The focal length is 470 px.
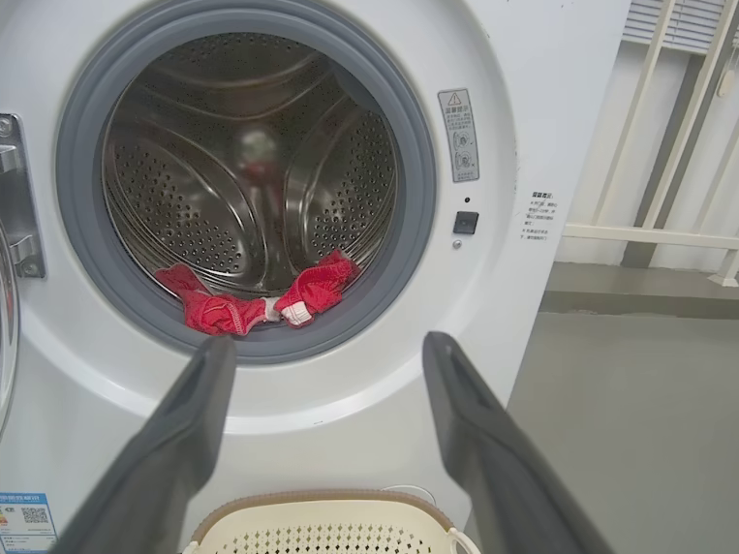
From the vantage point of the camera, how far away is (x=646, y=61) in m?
1.431

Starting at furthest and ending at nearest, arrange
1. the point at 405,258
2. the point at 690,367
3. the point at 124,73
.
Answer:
the point at 690,367
the point at 405,258
the point at 124,73

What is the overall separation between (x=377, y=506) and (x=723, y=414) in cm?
96.7

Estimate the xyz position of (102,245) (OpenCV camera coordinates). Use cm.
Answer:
(-24.6, -2.9, 41.6)

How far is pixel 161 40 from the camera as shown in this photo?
0.364 m

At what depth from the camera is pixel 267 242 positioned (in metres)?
0.823

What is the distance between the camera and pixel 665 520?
0.780 metres

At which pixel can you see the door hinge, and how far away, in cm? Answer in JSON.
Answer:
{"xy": [8, 195], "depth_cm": 37.6}

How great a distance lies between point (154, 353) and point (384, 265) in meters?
0.255

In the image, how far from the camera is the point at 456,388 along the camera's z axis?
0.086 metres

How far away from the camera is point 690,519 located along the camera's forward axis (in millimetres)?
789

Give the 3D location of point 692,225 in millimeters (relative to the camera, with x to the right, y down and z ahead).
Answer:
(1116, -176, 1717)

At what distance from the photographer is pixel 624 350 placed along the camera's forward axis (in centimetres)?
135.8

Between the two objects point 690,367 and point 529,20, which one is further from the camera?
point 690,367

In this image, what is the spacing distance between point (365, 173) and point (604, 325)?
1053mm

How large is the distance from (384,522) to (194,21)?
0.562m

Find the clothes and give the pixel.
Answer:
(260,308)

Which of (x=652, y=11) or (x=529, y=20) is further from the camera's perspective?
(x=652, y=11)

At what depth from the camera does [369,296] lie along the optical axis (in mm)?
493
